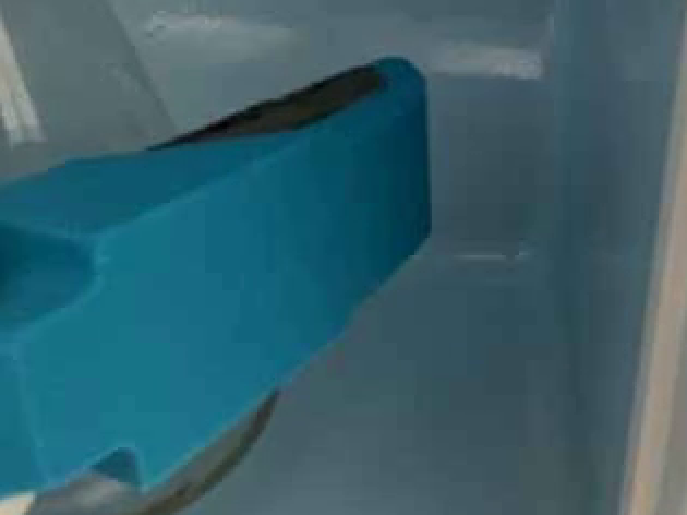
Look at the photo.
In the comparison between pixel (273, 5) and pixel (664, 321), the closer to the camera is pixel (664, 321).
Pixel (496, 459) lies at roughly 19.3 centimeters from the camera.
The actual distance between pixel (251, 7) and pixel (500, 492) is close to 12.4 centimeters.
